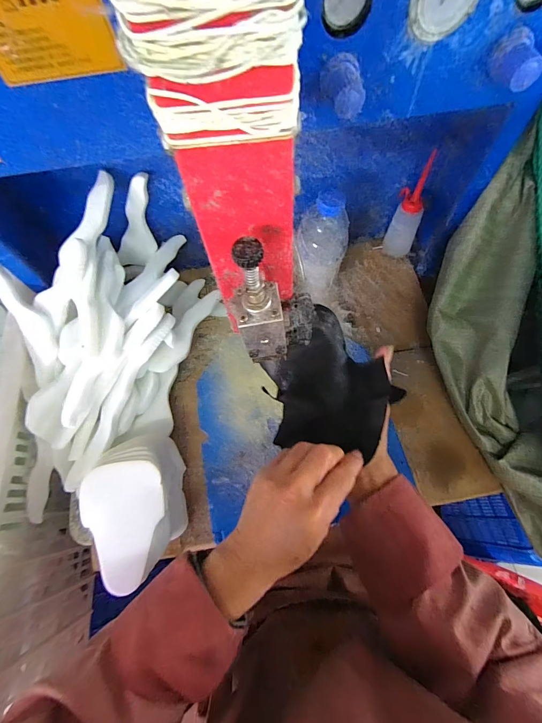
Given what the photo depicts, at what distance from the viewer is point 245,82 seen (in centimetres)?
13.7

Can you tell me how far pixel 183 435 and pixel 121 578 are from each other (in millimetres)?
200

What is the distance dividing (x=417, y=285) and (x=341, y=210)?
0.218 meters

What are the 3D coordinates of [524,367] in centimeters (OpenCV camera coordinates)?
(40.2, 1.0, 52.6)

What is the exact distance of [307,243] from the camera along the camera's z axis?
1.755 ft

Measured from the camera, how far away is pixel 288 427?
1.260ft

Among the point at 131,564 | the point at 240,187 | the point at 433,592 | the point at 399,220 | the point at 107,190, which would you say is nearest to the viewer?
the point at 240,187

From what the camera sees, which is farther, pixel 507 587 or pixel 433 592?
pixel 507 587

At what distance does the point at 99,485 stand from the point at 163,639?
203 mm

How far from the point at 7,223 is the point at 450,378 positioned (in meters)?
0.702

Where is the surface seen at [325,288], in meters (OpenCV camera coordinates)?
(0.100, -0.134, 0.608)

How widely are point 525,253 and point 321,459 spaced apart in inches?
16.04

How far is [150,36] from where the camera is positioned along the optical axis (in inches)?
4.60

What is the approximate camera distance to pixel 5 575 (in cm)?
46.3

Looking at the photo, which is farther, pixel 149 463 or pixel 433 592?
pixel 149 463

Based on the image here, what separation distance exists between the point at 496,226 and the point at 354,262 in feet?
0.764

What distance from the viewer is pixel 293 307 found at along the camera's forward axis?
0.277 meters

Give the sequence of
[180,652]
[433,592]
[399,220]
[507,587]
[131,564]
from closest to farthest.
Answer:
[180,652] → [433,592] → [131,564] → [399,220] → [507,587]

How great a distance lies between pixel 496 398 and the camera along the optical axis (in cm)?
44.4

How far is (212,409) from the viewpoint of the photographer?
1.781 ft

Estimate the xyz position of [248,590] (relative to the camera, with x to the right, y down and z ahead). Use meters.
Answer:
(-0.019, 0.191, 0.276)

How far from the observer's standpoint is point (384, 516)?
32.6 centimetres

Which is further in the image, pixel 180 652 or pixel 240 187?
pixel 180 652
